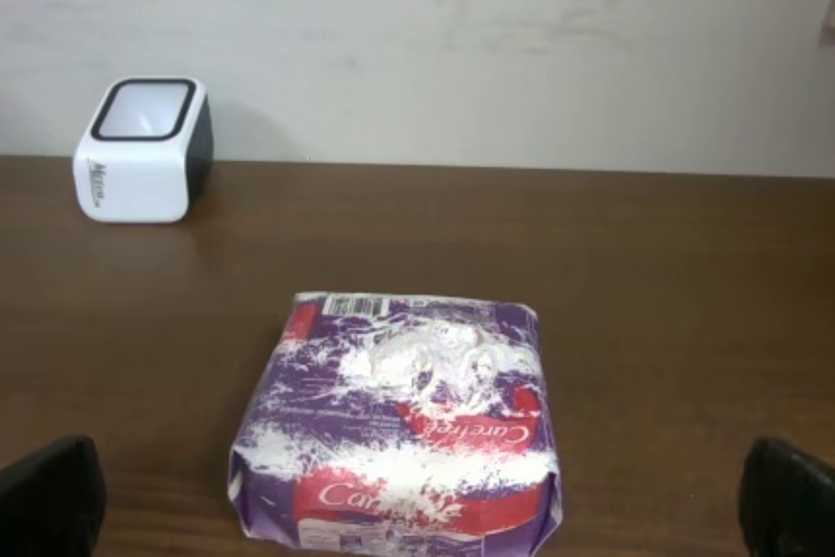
the purple pack at x=393, y=457_width: 12.3 cm.
measured depth of the purple pack at x=393, y=457: 24.1 cm.
